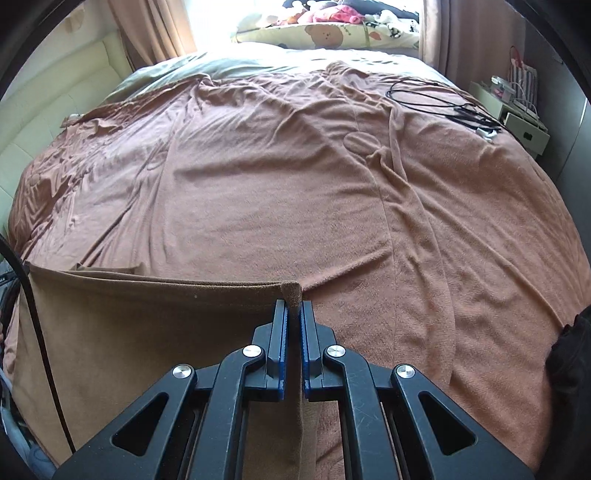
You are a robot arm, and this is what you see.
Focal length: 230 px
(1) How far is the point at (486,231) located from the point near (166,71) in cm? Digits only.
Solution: 112.8
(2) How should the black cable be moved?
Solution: Lift it gently, without yanking or kinking it.
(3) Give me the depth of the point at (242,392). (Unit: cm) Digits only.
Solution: 6.1
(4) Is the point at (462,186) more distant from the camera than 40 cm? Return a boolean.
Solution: False
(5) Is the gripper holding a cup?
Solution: No, it isn't.
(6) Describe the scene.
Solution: A dark two-jawed gripper reaches over a bed spread with pinkish-brown fabric, with a darker brown cloth at the lower left. A black cable lies near the far right of the bed, close to a pale green box-like object. Curtains and a pile of colourful fabric items are in the background.
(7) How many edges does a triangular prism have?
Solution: Nine.
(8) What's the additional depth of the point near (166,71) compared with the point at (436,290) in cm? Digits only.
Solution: 46.4
